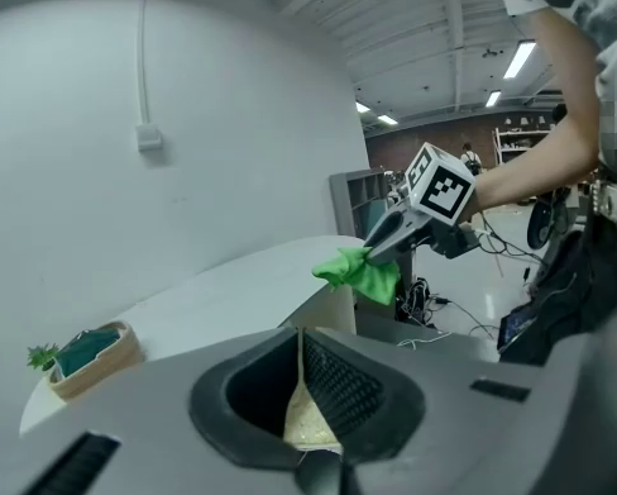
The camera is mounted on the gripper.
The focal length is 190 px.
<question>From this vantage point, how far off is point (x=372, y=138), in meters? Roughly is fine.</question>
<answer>5.34 m, roughly.</answer>
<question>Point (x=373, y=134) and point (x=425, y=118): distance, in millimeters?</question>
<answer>About 1639 mm.</answer>
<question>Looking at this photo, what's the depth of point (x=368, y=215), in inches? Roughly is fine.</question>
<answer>It's about 68 in away.</answer>
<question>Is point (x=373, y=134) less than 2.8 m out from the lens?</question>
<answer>No</answer>
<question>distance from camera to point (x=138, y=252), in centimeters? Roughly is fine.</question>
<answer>Roughly 55 cm.</answer>
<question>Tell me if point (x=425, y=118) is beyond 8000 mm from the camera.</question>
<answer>No</answer>
